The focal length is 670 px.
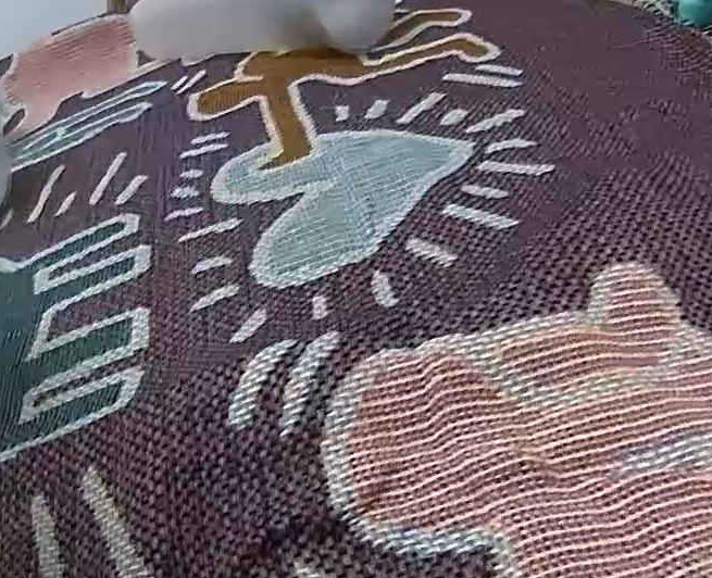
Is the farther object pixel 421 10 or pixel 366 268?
pixel 421 10

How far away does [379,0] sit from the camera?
393 mm

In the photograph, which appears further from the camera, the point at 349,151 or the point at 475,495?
the point at 349,151

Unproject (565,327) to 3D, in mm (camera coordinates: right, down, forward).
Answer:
(57, 9, 177)

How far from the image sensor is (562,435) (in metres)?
0.156

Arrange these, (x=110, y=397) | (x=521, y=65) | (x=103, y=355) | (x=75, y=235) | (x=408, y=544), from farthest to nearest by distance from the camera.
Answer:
(x=521, y=65)
(x=75, y=235)
(x=103, y=355)
(x=110, y=397)
(x=408, y=544)

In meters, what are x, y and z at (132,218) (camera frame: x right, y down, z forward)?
(-0.100, -0.034, 0.293)

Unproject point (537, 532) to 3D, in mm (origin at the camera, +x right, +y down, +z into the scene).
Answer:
(42, 53, 139)

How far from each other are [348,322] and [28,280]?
162 mm

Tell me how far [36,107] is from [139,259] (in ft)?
0.994

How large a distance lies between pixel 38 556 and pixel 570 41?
352 millimetres

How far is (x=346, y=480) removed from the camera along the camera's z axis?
0.157 meters

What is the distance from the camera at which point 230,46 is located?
0.434m

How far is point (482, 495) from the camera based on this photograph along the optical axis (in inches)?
5.88

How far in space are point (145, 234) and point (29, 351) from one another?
7.4 centimetres

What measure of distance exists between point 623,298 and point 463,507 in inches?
3.16

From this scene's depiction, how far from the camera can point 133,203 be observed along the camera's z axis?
0.305 metres

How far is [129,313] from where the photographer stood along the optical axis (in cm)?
23.6

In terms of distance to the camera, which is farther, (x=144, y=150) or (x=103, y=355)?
(x=144, y=150)

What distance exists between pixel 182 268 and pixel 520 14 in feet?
0.916

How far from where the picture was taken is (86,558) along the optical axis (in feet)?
0.514

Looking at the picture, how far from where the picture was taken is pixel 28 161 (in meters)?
0.390

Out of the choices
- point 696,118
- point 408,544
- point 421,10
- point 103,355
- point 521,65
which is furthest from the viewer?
point 421,10
